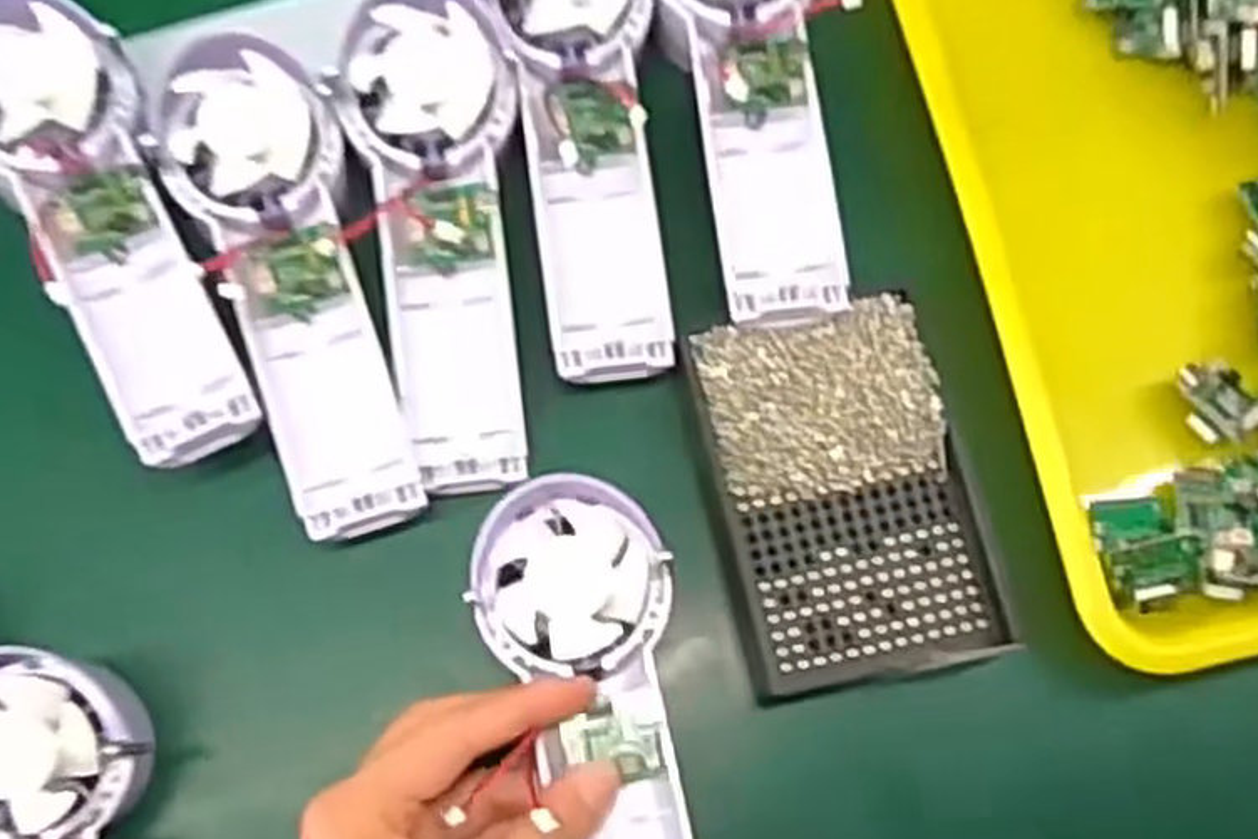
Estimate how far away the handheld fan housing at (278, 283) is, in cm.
41.7
